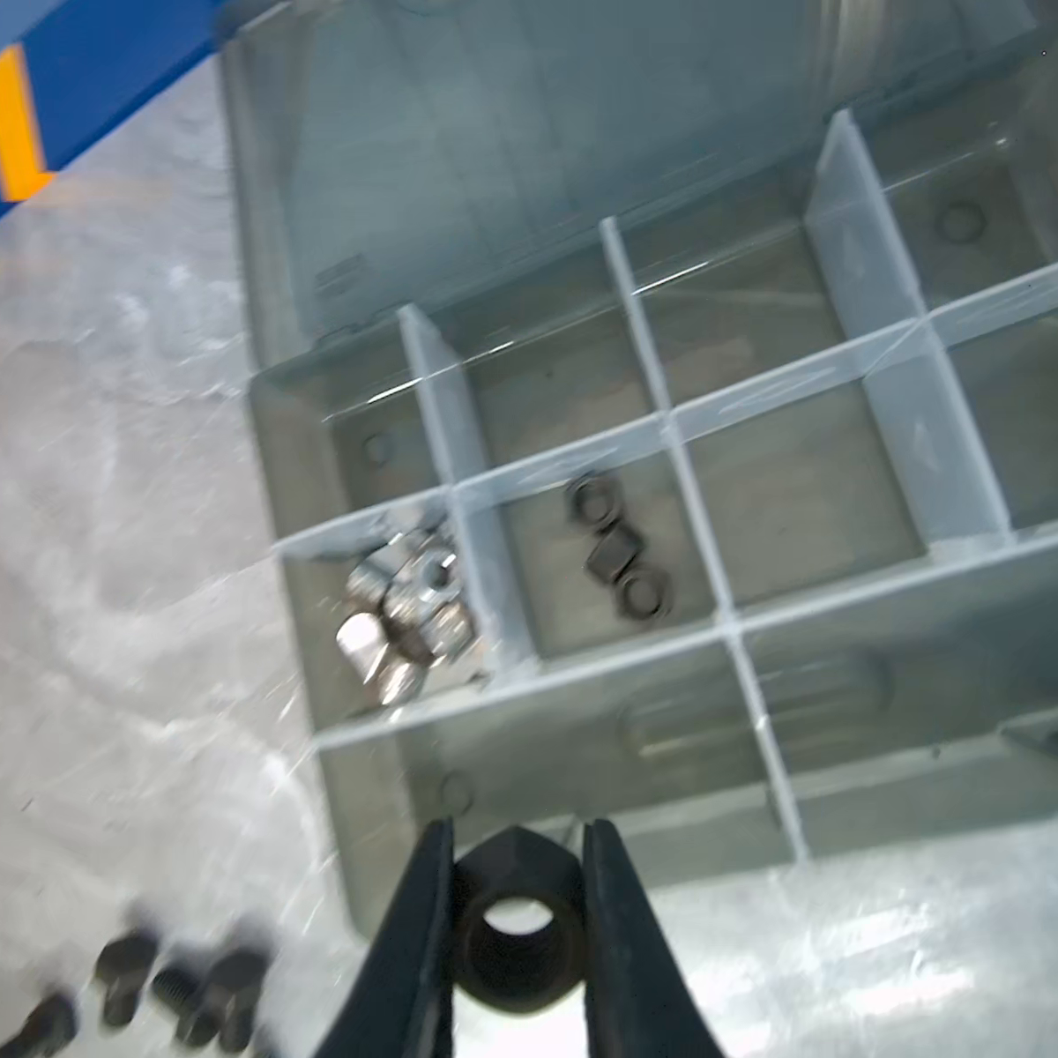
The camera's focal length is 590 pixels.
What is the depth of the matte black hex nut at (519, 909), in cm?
7.4
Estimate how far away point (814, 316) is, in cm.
22.2
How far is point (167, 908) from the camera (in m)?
0.277
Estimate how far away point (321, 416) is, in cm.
26.8
